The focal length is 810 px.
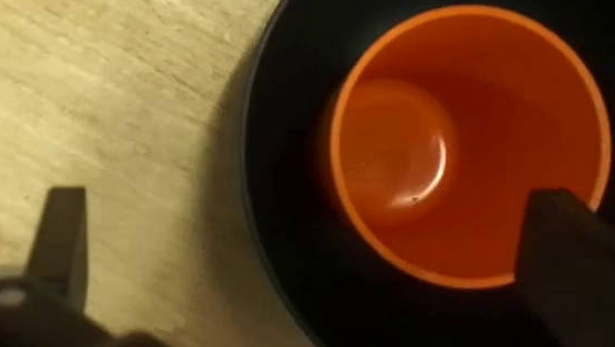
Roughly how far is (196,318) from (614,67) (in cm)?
17.8

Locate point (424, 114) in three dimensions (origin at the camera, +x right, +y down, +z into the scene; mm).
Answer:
(42, -23, 316)

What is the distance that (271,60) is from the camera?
0.254 meters

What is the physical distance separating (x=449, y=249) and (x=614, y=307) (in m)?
0.144

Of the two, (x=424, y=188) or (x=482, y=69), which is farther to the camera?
(x=424, y=188)

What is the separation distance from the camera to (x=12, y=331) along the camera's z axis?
103mm

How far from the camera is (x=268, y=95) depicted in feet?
0.870

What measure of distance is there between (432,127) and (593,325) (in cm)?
17.5

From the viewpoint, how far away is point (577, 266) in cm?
15.2

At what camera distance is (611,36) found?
1.014ft

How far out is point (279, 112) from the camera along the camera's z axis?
0.901 feet

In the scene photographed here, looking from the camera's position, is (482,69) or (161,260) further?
(161,260)

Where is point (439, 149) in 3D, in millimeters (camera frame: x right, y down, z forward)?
(48, -9, 318)

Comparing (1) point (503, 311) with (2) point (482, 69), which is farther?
(1) point (503, 311)

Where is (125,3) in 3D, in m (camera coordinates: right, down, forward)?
(-0.069, -0.065, 0.299)

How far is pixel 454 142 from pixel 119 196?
5.00 inches

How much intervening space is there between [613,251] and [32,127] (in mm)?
215

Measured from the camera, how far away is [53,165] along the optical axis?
295 millimetres

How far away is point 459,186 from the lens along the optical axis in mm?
312

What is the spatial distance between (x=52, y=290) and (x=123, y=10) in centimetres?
20.1

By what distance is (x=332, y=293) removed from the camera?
0.916 feet
